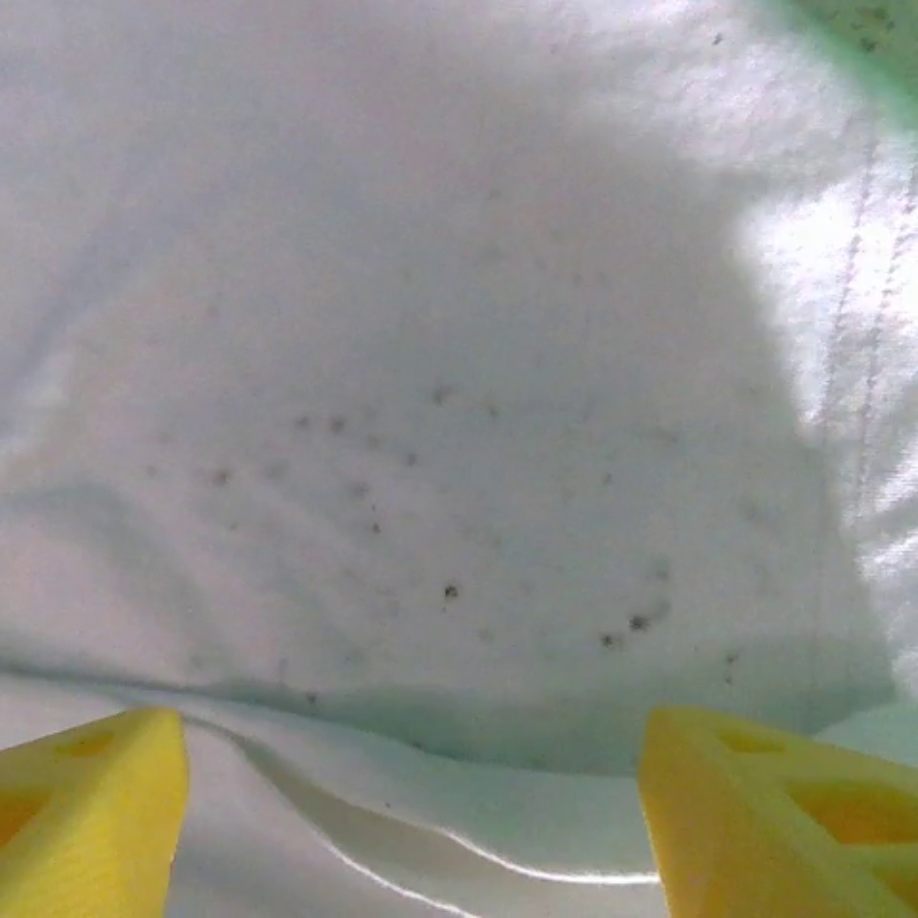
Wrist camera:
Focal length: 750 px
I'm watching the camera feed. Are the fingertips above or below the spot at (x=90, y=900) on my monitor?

The fingertips appear above the spot at (x=90, y=900) in the photo.

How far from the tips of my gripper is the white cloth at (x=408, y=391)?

I estimate 0.06 meters.

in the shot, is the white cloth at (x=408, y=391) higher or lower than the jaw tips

The white cloth at (x=408, y=391) is higher in the shot.

